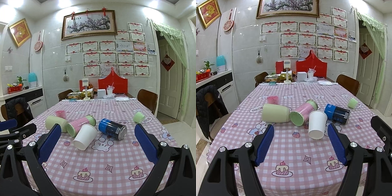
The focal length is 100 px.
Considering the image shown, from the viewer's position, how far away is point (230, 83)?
131.4 cm

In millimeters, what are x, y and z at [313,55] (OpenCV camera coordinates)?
(238, -548, 1127)

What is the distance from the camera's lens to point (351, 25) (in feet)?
3.53

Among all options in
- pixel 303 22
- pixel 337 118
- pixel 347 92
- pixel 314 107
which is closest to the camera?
pixel 337 118

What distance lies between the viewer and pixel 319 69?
1.22m

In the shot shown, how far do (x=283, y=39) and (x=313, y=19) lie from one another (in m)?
0.57

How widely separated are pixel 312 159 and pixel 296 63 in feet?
3.84

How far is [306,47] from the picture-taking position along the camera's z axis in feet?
4.20

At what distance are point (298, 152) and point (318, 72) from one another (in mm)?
1141

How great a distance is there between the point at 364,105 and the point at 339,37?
1.26 metres

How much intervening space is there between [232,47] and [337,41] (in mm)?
1704

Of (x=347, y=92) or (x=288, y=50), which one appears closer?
(x=347, y=92)

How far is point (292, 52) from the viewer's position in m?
1.31

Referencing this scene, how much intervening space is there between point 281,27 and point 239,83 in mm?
1126

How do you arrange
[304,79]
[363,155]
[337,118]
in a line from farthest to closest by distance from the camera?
1. [304,79]
2. [337,118]
3. [363,155]

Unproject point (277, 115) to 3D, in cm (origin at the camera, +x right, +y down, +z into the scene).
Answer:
(-6.4, 6.7, 36.0)

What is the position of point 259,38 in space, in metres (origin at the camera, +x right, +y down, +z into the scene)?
(-0.541, -0.904, 1.193)

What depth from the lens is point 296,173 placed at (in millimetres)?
196

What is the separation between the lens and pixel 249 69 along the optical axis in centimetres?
138.4

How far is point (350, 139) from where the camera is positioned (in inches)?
11.50

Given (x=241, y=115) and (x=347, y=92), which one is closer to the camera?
(x=241, y=115)

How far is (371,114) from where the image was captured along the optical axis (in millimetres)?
415

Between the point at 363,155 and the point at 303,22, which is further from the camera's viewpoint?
the point at 303,22
